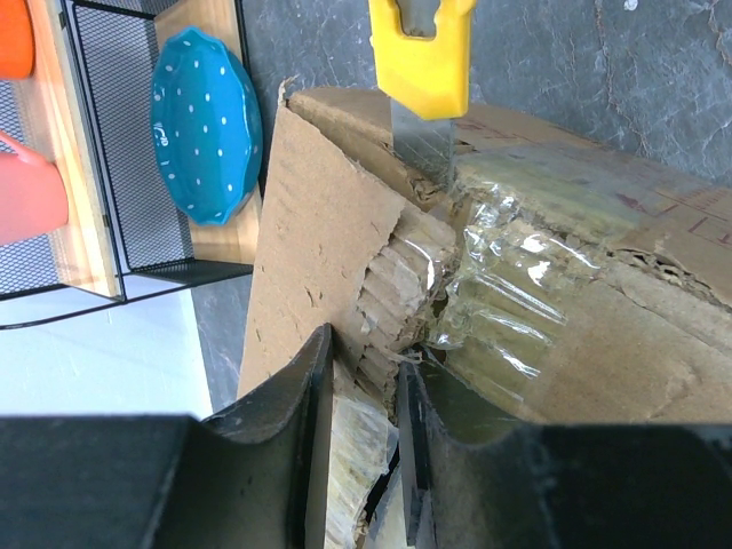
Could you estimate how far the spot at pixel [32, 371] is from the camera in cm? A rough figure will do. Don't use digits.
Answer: Fifty-three centimetres.
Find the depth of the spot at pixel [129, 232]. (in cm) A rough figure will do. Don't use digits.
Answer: Fifty-four centimetres.
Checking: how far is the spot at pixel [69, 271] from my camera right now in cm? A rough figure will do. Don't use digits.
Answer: Forty-four centimetres.
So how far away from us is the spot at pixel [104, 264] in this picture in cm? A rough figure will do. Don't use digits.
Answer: Thirty-seven centimetres.
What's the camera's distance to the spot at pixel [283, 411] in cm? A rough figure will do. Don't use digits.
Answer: Eight centimetres.
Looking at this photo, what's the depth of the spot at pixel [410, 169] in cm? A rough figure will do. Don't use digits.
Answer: Twelve centimetres.
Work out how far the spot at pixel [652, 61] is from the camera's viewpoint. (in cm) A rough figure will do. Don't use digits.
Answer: Twenty-three centimetres.
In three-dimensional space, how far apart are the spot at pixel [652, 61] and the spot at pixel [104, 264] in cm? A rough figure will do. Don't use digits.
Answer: Forty-one centimetres.
